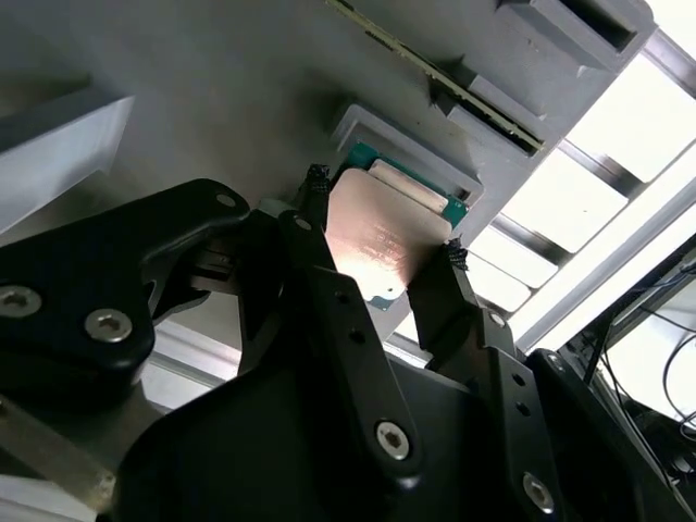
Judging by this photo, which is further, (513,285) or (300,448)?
(513,285)

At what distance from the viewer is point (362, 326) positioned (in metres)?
0.082

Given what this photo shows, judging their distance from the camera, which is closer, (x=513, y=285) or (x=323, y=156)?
(x=323, y=156)

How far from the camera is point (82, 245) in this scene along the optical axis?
0.245 feet

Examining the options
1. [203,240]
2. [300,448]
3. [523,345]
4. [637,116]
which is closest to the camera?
[300,448]

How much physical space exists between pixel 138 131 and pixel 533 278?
7.05 inches

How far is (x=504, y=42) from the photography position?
0.464ft

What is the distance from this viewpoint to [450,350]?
12.2 cm

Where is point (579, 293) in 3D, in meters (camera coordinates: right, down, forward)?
(0.112, 0.016, 0.206)

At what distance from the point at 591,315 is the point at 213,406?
204mm

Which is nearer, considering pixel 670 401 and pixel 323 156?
pixel 323 156

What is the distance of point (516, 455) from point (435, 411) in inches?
0.60

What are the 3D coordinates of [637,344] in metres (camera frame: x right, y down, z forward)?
(0.792, 0.231, 1.159)

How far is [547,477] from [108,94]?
17.0cm

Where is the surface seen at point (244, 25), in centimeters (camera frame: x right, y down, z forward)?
(-3.4, -7.7, 14.1)

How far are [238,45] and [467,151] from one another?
0.291 ft

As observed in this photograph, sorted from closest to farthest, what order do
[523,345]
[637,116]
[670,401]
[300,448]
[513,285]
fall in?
[300,448] → [637,116] → [513,285] → [523,345] → [670,401]

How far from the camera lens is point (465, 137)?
0.158 meters

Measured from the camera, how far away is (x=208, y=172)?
0.168m

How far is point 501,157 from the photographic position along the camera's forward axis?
6.35 inches

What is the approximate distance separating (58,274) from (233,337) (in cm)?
15.2

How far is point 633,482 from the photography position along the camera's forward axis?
0.080 m

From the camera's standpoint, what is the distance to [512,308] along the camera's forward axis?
0.210m
